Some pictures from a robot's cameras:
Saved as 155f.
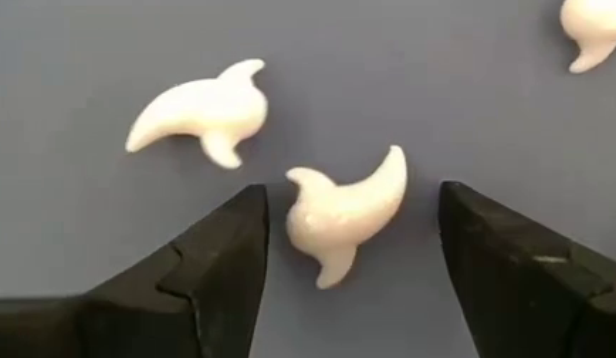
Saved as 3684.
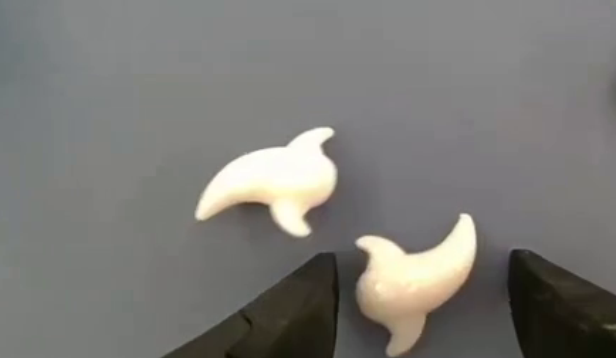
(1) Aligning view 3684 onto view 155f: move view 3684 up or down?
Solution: up
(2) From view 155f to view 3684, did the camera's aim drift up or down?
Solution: up
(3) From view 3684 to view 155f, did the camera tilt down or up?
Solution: down
